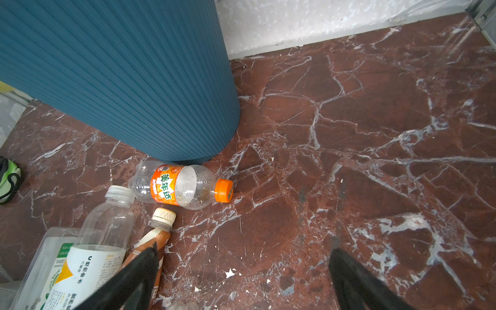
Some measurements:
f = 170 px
From the middle of the image, which direction, right or left, should a sideways sweep go so that it reaches the border having never met the brown bottle at (164, 216)? Right
Which side should I shove the brown bottle at (164, 216) from, right or left, so it slides out of the frame across the more distant side edge? Left
